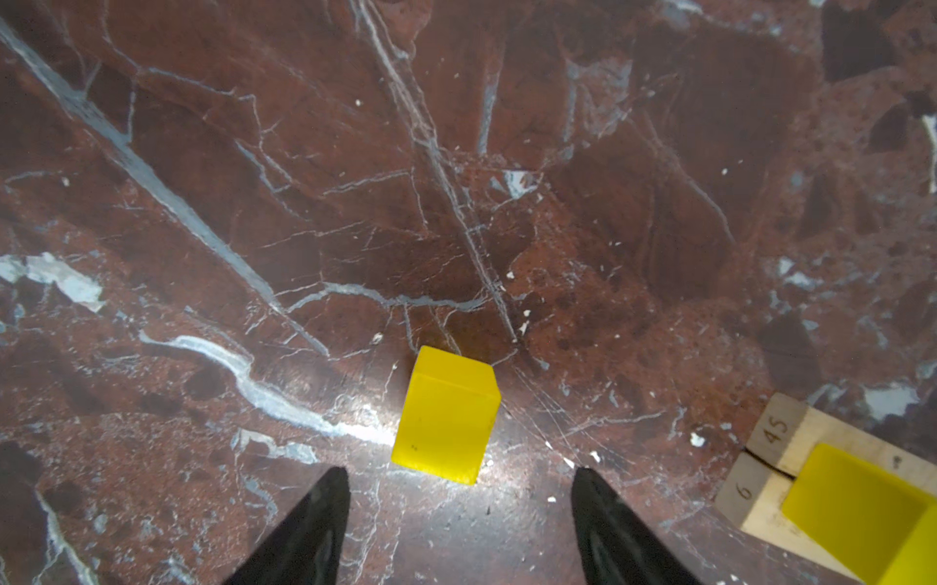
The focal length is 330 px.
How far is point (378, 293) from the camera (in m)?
0.132
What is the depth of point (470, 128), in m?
0.124
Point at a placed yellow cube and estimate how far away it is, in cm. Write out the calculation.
Location: (454, 397)
Edges: (405, 403), (492, 428)
Size in pixels = sqrt((492 - 405)^2 + (428 - 403)^2) = 91 px
Actual size: about 2.9 cm
Distance = focal length * actual size / size in pixels = 330 * 2.9 / 91 = 10.5 cm
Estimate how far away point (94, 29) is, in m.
0.122
